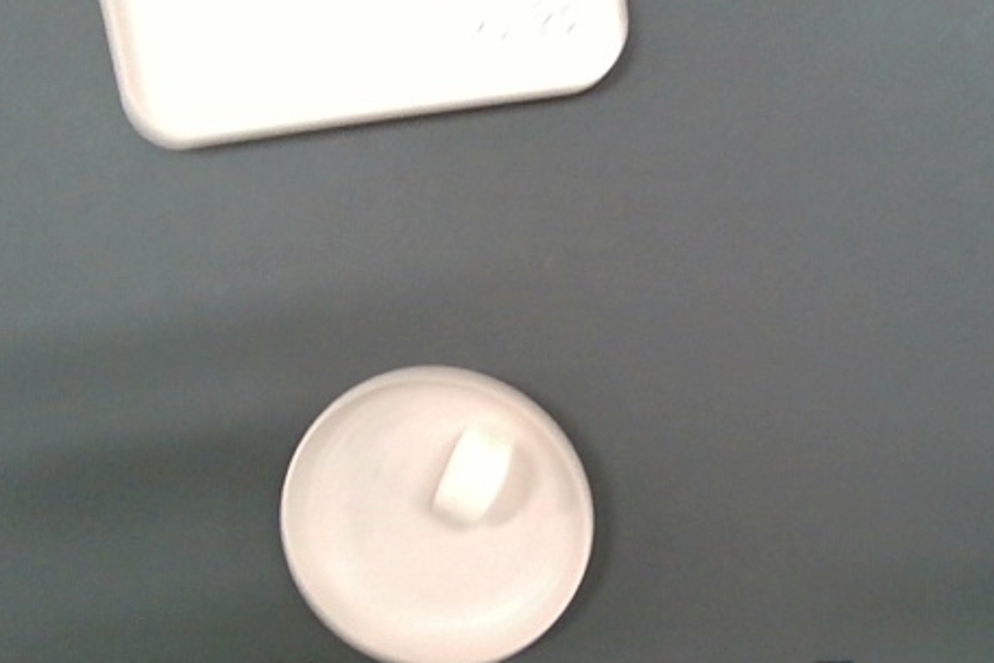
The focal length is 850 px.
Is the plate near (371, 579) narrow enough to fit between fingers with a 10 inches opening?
yes
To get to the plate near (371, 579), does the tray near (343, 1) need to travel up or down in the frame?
down
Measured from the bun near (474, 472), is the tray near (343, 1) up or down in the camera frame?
up
